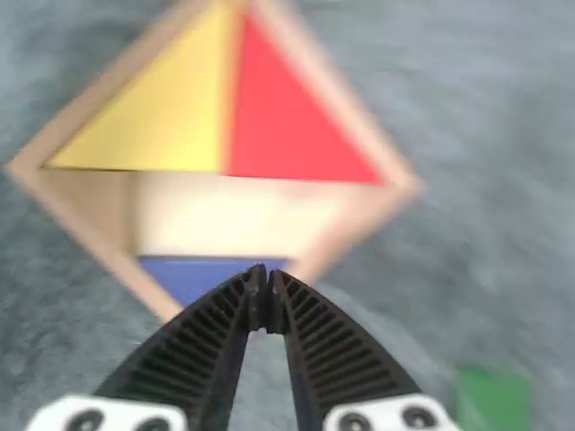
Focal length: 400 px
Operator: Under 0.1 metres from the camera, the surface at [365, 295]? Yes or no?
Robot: No.
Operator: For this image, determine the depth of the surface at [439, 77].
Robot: Approx. 0.178 metres.
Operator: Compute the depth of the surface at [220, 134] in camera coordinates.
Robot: Approx. 0.168 metres.
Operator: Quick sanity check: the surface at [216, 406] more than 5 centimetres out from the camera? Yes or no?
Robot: Yes.
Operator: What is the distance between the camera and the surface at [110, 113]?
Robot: Approx. 0.165 metres.
